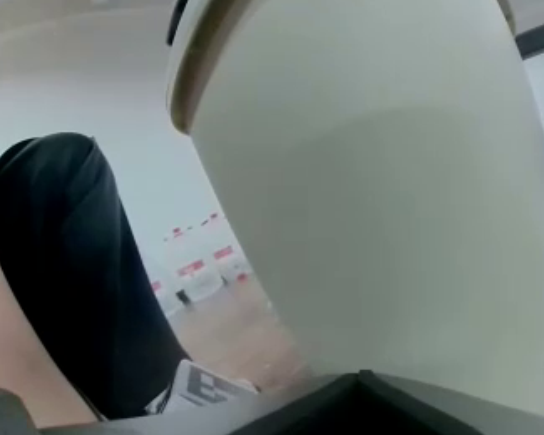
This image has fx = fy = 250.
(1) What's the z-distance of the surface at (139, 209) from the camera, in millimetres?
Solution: Estimated at 2220 millimetres.
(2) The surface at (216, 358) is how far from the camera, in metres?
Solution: 0.80 metres, roughly.
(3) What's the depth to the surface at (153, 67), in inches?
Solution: Roughly 96 inches.
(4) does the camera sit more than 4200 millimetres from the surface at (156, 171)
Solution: nope
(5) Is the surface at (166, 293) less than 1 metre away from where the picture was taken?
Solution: nope
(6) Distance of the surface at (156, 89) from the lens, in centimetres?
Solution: Estimated at 243 centimetres.
